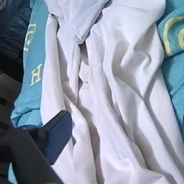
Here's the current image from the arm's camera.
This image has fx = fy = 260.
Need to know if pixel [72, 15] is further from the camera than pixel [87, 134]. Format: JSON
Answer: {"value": true}
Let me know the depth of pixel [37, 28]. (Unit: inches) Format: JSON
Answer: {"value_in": 27.0}
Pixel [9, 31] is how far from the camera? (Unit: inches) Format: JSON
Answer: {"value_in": 47.4}
